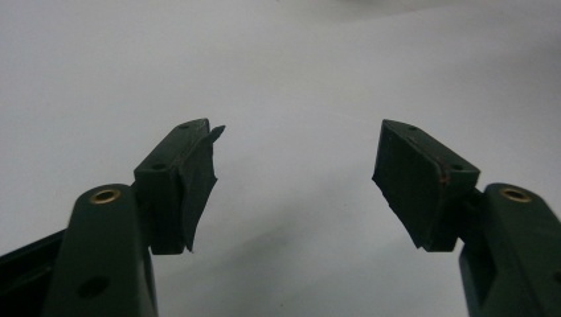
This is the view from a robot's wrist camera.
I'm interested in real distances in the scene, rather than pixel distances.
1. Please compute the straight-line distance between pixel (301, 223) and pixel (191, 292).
Going straight from pixel (301, 223) to pixel (191, 292) covers 0.055 meters.
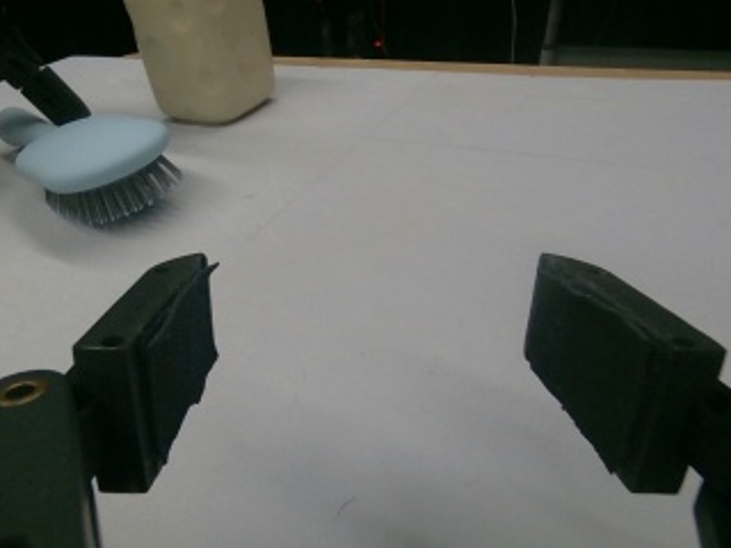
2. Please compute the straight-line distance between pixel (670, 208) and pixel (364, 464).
Going straight from pixel (670, 208) to pixel (364, 464) covers 0.192 meters.
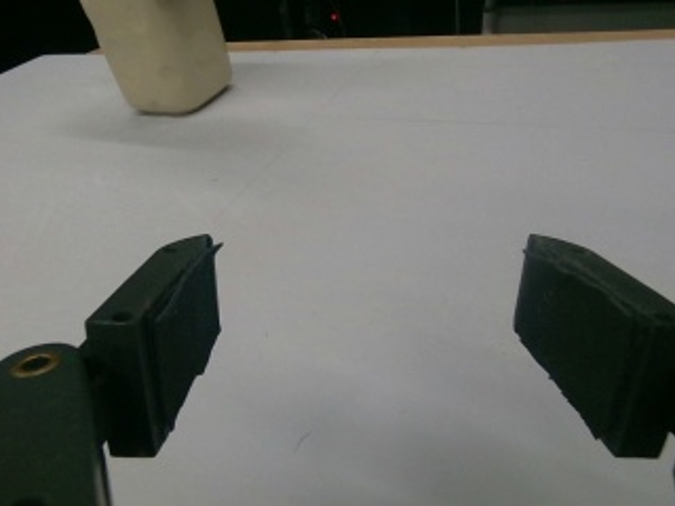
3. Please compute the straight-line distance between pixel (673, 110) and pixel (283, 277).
Going straight from pixel (673, 110) to pixel (283, 277) covers 0.255 meters.
